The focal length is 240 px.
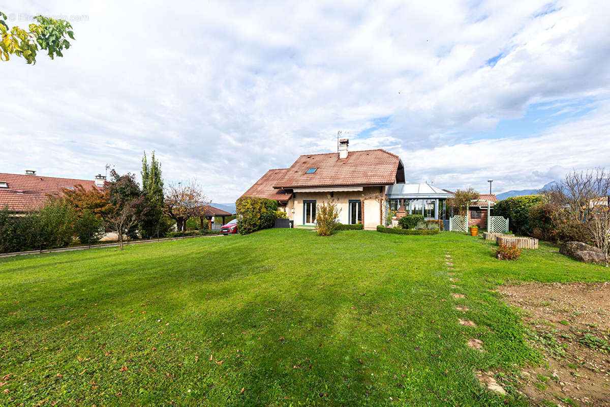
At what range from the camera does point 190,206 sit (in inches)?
1008

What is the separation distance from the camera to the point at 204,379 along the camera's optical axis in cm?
290

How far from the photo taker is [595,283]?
582cm

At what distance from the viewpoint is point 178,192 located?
25.7 metres

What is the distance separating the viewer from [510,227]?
16438 mm

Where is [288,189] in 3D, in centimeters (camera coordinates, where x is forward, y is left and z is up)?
(2134, 143, 125)

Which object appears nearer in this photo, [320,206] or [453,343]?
[453,343]

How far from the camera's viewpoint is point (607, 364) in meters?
3.11

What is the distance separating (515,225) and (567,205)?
457 cm

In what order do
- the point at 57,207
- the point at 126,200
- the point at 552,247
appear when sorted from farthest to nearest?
the point at 126,200, the point at 57,207, the point at 552,247

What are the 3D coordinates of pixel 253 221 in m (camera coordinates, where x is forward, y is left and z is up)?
(17.64, 3.77, -1.30)

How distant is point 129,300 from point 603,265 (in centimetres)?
1339

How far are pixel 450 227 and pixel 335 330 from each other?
60.6 ft

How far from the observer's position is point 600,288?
547cm

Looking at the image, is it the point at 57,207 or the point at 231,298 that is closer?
the point at 231,298

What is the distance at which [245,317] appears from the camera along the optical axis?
4477 mm

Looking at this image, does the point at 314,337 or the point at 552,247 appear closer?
the point at 314,337

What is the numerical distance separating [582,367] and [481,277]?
3.76 m

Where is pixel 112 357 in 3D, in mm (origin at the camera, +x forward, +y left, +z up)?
(3273, 2637, -2115)

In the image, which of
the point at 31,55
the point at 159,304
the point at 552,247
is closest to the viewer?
the point at 31,55

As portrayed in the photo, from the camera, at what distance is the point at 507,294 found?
17.7 ft

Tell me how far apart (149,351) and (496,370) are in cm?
466

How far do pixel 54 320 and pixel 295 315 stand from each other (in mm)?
4376
